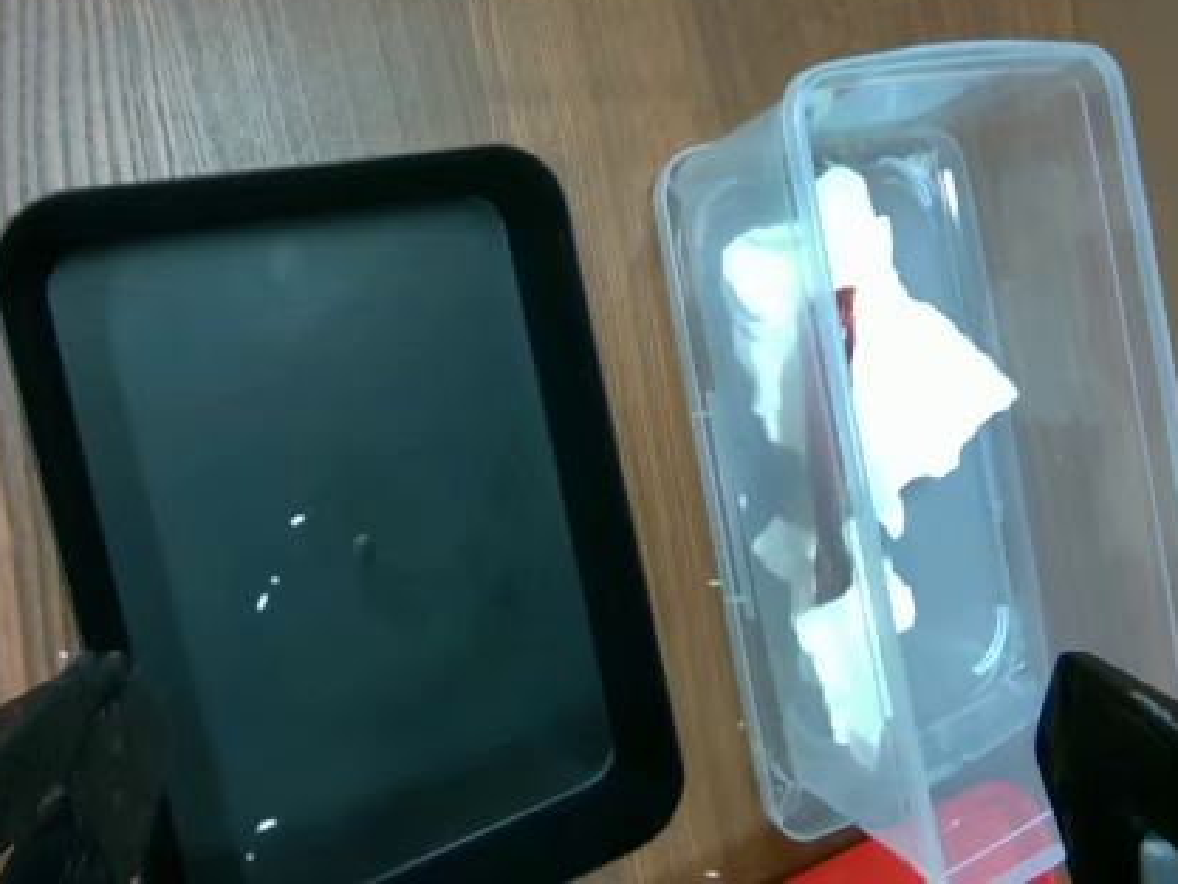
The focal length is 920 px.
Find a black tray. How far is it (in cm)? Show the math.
Pixel: (298, 334)
Endpoints: (68, 586), (616, 473)
Apparent size = sqrt((616 - 68)**2 + (586 - 473)**2) = 560 px
Real size ~ 19.8 cm
Distance from the camera = focal length * real size / apparent size = 920 * 19.8 / 560 = 32.5 cm
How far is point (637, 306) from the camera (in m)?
0.404
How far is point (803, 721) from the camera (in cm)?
40.3
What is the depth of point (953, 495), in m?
0.477
